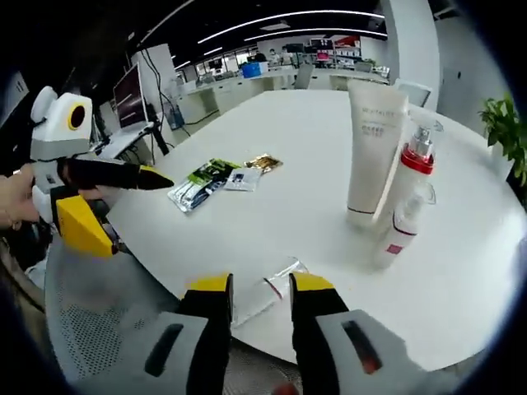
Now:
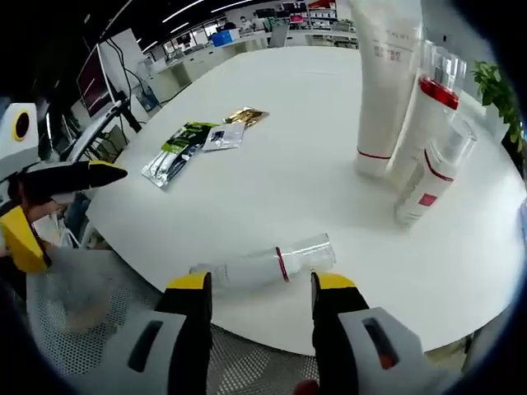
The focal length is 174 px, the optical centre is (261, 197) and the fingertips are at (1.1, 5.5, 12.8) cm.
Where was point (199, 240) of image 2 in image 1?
[213, 261]
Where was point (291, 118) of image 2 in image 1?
[302, 170]
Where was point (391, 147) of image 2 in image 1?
[374, 204]
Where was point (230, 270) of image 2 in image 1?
[236, 292]
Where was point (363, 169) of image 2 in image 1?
[351, 221]
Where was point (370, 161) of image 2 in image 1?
[357, 215]
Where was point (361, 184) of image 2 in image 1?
[349, 232]
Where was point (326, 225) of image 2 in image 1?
[314, 261]
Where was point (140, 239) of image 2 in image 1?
[161, 250]
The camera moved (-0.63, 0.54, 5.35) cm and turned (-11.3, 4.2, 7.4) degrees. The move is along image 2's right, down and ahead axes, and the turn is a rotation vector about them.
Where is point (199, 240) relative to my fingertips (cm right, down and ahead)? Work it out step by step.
Same point in image 1: (213, 261)
Lens distortion: small
With the camera's turn undone = (213, 261) rotated by (11.3, -4.2, -7.4) degrees = (208, 231)
Parallax in x = 208 - 199 = 9 px, too small to triangulate
Estimated depth ~ 17.8 cm
Right of the camera ~ -6.8 cm
Down from the camera ~ 4.7 cm
Offset = (right, down, depth) - fingertips = (-6.8, 4.7, 17.8) - (1.1, 5.5, 12.8) = (-7.9, -0.8, 5.0) cm
Is that point where the fingertips would close? no
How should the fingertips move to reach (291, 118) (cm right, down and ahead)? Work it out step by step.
Same point in image 1: (302, 170)
Lens distortion: too large to triangulate
Estimated depth ~ 26.2 cm
Right of the camera ~ 4.9 cm
Down from the camera ~ -12.9 cm
Offset = (right, down, depth) - fingertips = (4.9, -12.9, 26.2) - (1.1, 5.5, 12.8) = (3.8, -18.4, 13.4) cm
Is that point where the fingertips would close? no
